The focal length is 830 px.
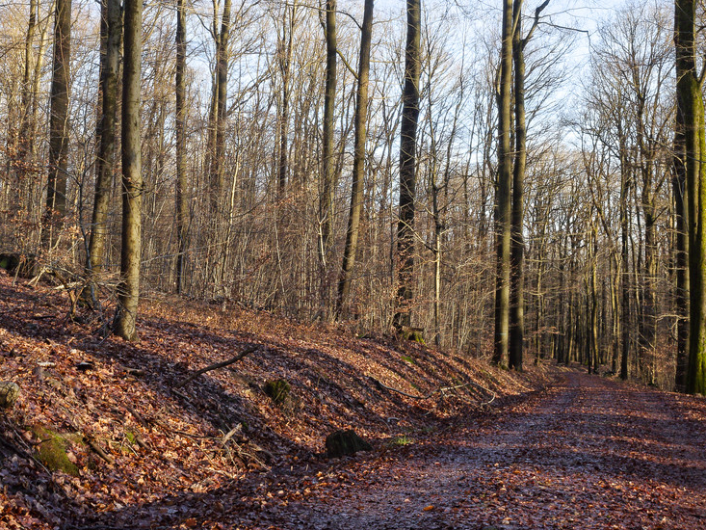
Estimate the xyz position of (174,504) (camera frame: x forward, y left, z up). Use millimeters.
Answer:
(7003, 1506, -1995)

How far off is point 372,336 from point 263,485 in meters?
11.9

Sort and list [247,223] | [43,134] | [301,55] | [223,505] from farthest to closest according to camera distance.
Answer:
1. [301,55]
2. [247,223]
3. [43,134]
4. [223,505]

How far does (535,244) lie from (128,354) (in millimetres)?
41401

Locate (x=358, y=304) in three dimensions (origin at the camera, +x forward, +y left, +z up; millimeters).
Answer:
(20511, -104, -934)

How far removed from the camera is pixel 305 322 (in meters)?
20.0

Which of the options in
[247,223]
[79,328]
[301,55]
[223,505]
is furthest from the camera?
[301,55]

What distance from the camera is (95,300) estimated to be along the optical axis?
35.8 feet

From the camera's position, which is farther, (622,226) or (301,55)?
(622,226)

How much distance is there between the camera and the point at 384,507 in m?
7.18

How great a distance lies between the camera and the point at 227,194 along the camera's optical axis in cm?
2921

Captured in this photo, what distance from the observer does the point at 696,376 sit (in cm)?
1910

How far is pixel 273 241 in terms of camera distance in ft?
81.8

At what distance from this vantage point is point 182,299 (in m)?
20.8

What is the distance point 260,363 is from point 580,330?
1823 inches

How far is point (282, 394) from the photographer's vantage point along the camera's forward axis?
432 inches

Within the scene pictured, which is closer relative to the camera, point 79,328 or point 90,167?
point 79,328

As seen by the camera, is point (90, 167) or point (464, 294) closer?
point (90, 167)

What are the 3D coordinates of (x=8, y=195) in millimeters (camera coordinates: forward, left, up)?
(20763, 8907, 1803)

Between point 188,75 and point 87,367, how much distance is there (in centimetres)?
2143

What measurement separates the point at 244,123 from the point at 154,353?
25238 millimetres

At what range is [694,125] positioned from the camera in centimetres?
1843

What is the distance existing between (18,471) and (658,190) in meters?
34.5
